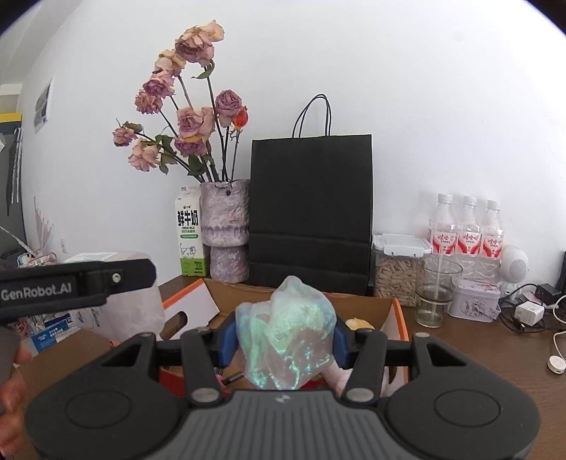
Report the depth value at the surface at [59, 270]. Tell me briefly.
The distance from the camera to the surface at [59, 270] is 7.3 centimeters.
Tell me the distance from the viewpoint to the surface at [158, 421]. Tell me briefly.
The distance from the camera to the surface at [158, 421] is 4.3 centimeters.
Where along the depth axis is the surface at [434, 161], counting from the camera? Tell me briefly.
The range from the camera to the surface at [434, 161] is 48.3 centimeters.
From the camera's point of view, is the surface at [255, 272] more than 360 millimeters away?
yep
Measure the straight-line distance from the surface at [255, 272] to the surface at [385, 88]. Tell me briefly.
The surface at [255, 272] and the surface at [385, 88] are 51.5 centimeters apart.
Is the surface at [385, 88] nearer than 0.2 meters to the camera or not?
nope
